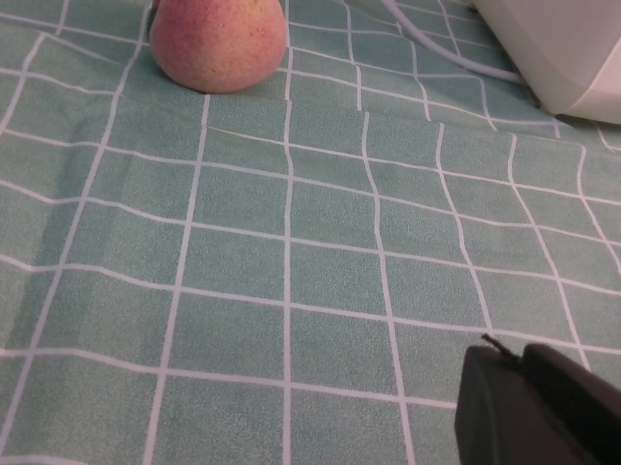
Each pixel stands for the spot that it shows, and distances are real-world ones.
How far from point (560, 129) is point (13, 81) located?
1.150ft

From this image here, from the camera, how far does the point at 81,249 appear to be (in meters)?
0.244

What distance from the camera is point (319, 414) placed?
225mm

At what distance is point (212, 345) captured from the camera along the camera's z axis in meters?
0.232

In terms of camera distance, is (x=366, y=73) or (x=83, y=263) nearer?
(x=83, y=263)

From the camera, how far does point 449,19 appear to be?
1.658ft

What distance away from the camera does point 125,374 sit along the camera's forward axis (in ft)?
0.699

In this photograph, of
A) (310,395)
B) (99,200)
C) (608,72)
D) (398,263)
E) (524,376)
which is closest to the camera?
(524,376)

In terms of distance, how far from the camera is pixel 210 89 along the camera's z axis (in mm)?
333

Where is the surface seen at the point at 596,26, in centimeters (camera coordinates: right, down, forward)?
(17.8, -12.9, 37.7)

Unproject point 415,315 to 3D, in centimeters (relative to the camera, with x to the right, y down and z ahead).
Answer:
(4.8, 3.8, 27.2)

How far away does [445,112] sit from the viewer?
401 millimetres

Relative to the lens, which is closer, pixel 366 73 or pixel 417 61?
pixel 366 73

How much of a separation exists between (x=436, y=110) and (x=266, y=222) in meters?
0.173

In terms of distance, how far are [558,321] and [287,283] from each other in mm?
138

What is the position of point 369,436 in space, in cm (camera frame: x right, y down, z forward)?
(2.2, 7.9, 22.5)

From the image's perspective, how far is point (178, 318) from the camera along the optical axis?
236 millimetres

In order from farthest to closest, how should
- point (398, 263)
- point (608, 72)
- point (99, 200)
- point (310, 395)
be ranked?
1. point (608, 72)
2. point (398, 263)
3. point (99, 200)
4. point (310, 395)

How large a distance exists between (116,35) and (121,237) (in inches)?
6.67

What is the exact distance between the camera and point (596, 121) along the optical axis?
444 mm

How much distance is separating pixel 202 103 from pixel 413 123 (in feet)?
0.435

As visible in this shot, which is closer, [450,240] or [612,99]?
[450,240]

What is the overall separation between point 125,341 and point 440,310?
144mm
